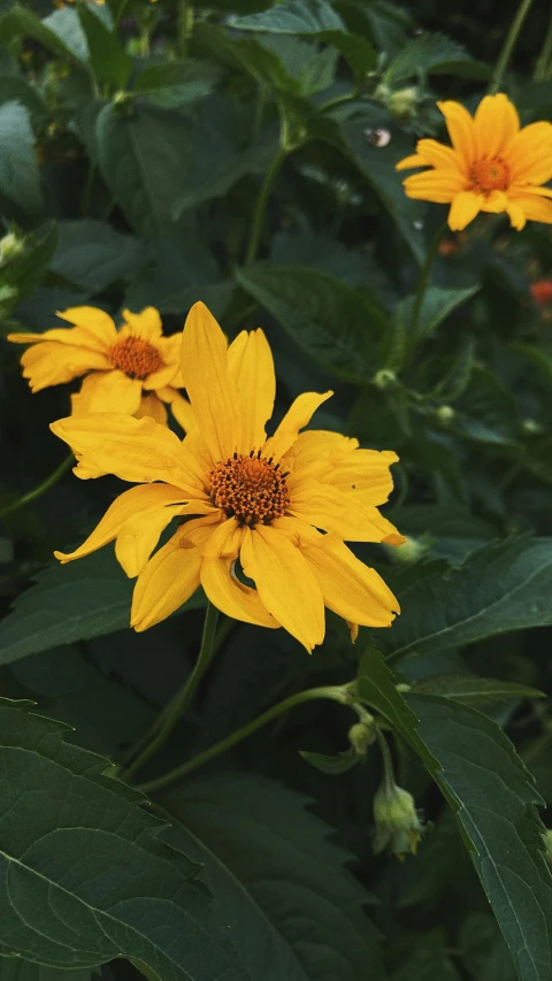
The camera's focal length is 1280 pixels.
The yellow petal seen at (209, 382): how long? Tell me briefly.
In real life, the yellow petal seen at (209, 382) is about 3.0 centimeters long.
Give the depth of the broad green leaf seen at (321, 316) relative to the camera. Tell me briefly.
The broad green leaf seen at (321, 316) sits 35.3 centimeters from the camera.
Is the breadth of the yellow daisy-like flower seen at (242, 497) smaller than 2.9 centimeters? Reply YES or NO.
NO.
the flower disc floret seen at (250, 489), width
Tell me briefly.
The real width of the flower disc floret seen at (250, 489) is roughly 1.6 centimeters.
